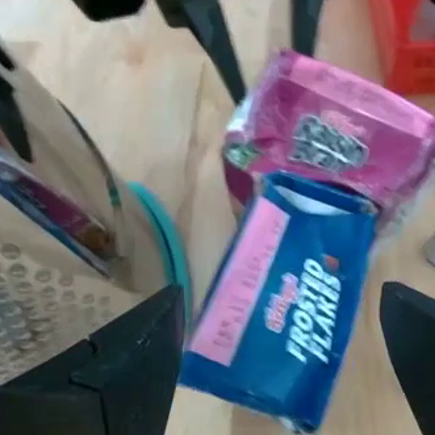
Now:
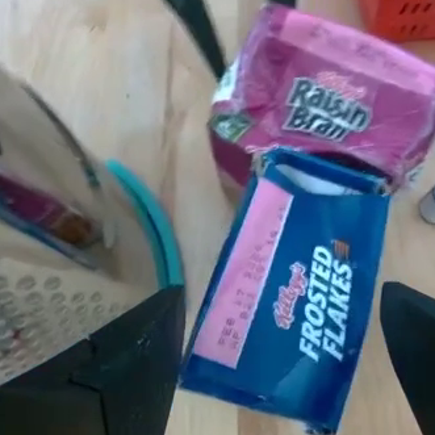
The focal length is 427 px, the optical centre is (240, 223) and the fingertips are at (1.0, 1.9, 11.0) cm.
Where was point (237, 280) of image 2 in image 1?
[234, 287]
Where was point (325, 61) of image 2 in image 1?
[329, 101]
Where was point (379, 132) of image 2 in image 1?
[374, 167]
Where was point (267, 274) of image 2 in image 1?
[262, 282]
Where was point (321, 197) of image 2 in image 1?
[314, 216]
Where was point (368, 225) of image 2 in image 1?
[356, 241]
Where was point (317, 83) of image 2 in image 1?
[321, 120]
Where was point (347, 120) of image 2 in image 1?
[347, 155]
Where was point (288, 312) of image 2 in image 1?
[280, 317]
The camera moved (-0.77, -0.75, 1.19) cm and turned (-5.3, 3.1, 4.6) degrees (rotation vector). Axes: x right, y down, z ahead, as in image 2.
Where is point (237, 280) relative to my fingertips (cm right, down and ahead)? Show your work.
In image 1: (234, 287)
Lens distortion: small
Corrected for the turn = (234, 287) rotated by (5.3, -3.1, -4.6) degrees = (215, 248)
Disparity in y = 248 - 280 = -32 px
Pixels from centre = 248 - 223 = 25 px
Depth = (focal length · move down - pixels from centre · move ahead) / disparity = (427 · (-0.75) - 25 · 1.19) / (-32) = (-320.25 - 29.75) / (-32) = -350 / (-32) = 10.9 cm
Right of the camera = (x - centre x) · depth / focal length = (237 - 240) · 10.9 / 427 = -0.1 cm
Down from the camera = (y - centre y) · depth / focal length = (280 - 223) · 10.9 / 427 = 1.5 cm
Offset = (right, down, depth) - fingertips = (-0.1, 1.5, 10.9) - (1.0, 1.9, 11.0) = (-1.1, -0.4, -0.1) cm
Would the fingertips close on that exact spot? yes
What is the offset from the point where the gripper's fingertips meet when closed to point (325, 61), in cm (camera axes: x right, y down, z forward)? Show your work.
In image 1: (329, 101)
Lens distortion: small
Corrected for the turn = (329, 101) rotated by (5.3, -3.1, -4.6) degrees = (296, 52)
Disparity in x = 296 - 325 = -29 px
Pixels from centre = 296 - 240 = 56 px
Depth = (focal length · move right - pixels from centre · move ahead) / disparity = (427 · (-0.77) - 56 · 1.19) / (-29) = (-328.79 - 66.64) / (-29) = -395.43 / (-29) = 13.6 cm
Right of the camera = (x - centre x) · depth / focal length = (325 - 240) · 13.6 / 427 = 2.7 cm
Down from the camera = (y - centre y) · depth / focal length = (61 - 223) · 13.6 / 427 = -5.2 cm
Offset = (right, down, depth) - fingertips = (2.7, -5.2, 13.6) - (1.0, 1.9, 11.0) = (1.7, -7.1, 2.6) cm
Would the fingertips close on that exact spot? no
